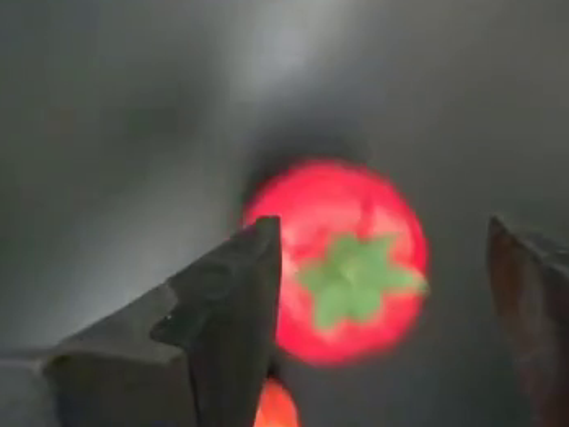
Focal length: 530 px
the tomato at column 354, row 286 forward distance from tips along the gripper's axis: 2 in
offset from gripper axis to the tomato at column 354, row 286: left by 0 in and down by 2 in
